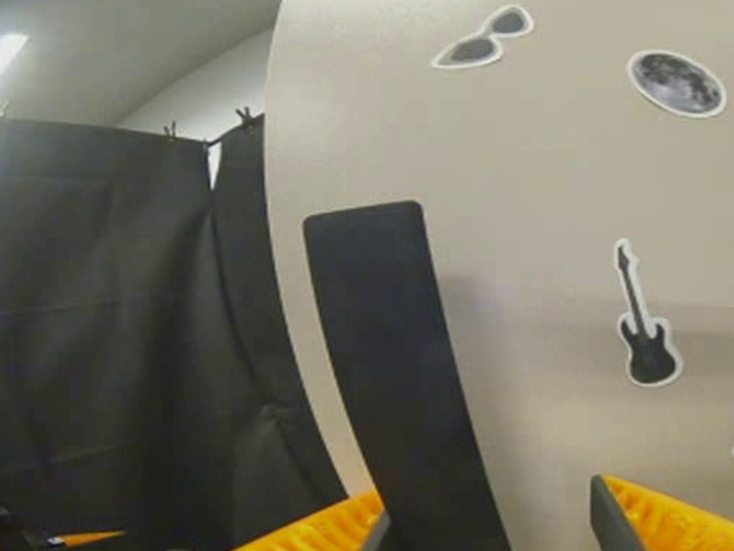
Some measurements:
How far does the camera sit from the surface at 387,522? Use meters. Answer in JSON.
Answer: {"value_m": 0.111}
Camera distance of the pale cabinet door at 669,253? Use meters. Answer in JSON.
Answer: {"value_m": 0.122}
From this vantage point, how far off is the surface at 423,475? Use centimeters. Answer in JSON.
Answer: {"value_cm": 11.3}
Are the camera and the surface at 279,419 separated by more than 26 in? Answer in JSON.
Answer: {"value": true}
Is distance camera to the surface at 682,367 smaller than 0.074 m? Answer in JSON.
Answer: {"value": false}
